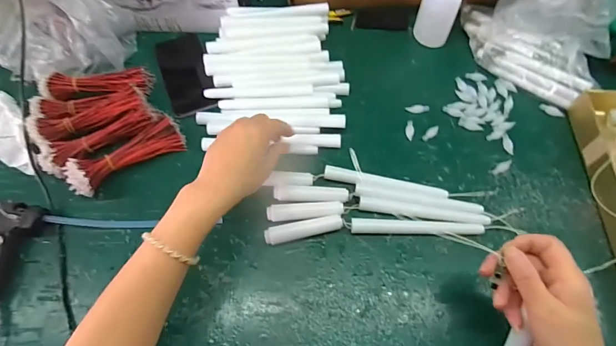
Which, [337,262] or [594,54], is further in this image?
[594,54]

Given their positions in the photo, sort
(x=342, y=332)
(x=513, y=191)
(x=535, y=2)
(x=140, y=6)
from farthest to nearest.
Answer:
(x=140, y=6)
(x=535, y=2)
(x=513, y=191)
(x=342, y=332)

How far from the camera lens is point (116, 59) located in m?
0.512

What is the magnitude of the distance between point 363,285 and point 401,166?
0.536 ft

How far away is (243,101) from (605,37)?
1.665ft

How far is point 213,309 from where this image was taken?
0.382 metres

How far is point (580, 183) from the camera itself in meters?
0.443

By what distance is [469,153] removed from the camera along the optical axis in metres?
0.472

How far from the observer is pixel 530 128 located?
1.613 ft

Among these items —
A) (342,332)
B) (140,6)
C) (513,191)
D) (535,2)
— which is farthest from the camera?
(140,6)

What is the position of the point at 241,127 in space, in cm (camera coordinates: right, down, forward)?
(-7.0, -4.7, 37.2)

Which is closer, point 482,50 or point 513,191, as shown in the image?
point 513,191

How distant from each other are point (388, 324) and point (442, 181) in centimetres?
19.0

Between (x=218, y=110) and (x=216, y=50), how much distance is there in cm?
9.2

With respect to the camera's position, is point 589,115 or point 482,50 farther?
point 482,50

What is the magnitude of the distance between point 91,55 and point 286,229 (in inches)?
15.34

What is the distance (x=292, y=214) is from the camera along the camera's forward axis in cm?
42.0

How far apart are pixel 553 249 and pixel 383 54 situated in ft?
1.255

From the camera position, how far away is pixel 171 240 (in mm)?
311

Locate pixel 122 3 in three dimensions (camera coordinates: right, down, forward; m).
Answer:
(-0.279, -0.255, 0.535)

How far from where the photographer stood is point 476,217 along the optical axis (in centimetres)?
41.9

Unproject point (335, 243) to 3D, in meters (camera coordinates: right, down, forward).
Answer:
(0.032, 0.082, 0.413)

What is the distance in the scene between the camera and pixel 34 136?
1.477 ft
